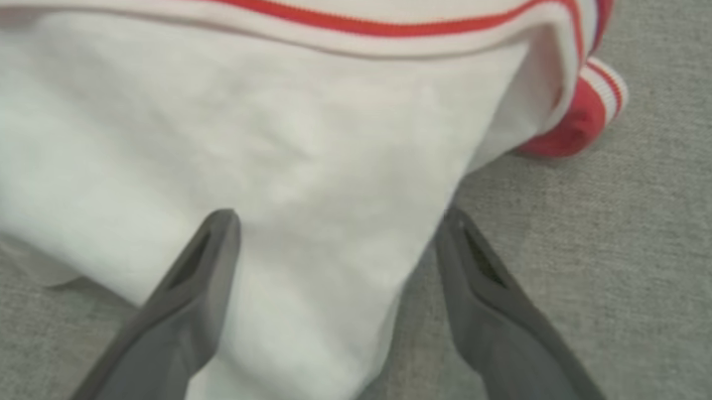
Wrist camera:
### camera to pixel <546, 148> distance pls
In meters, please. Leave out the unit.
0.137

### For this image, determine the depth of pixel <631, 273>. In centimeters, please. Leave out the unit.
12.6

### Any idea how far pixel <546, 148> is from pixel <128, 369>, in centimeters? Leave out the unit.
11.5

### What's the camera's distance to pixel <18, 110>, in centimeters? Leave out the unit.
9.6

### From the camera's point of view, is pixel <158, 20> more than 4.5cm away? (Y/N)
Y

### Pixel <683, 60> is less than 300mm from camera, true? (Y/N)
Y

